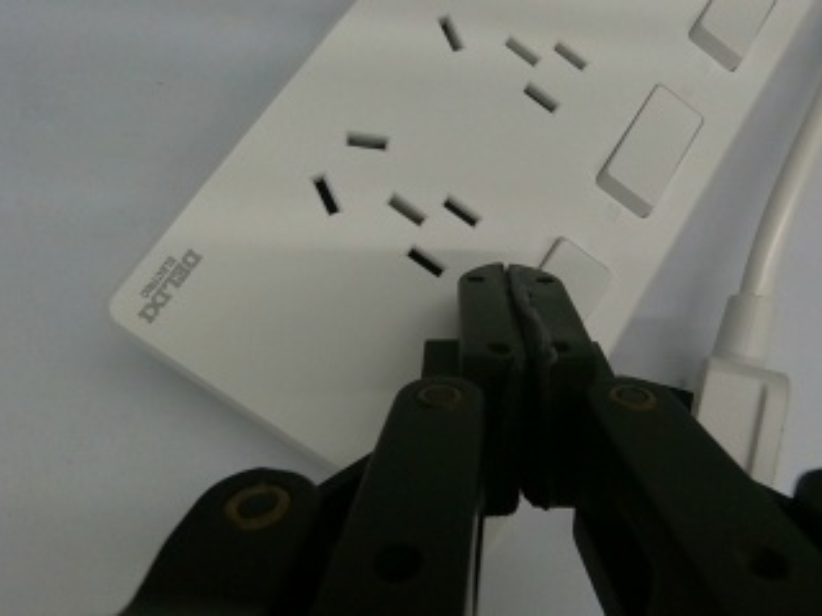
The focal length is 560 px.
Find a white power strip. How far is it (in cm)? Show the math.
Position in the image: (489, 132)
Edges: (322, 45), (636, 303)
Size in pixels = √((636 − 322)² + (303 − 45)²) = 406 px
Actual size ≈ 8.2 cm
Depth = focal length × actual size ÷ size in pixels = 560 × 8.2 ÷ 406 = 11.3 cm
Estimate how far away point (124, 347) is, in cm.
11.9
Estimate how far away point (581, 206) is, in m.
0.117
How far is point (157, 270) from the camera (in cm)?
10.0
